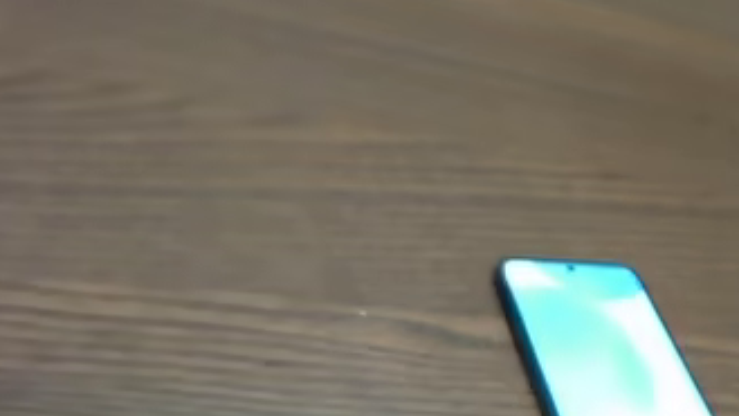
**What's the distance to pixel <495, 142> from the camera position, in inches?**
Looks like 15.9 in.

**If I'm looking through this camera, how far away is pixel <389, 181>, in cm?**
Maybe 35.1 cm.

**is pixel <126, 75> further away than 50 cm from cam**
no

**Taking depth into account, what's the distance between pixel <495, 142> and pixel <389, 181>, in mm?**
Close to 84 mm.

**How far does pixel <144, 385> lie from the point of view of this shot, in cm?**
23.8 cm, roughly.

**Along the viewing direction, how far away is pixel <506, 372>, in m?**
Pixel <506, 372> sits about 0.280 m away.

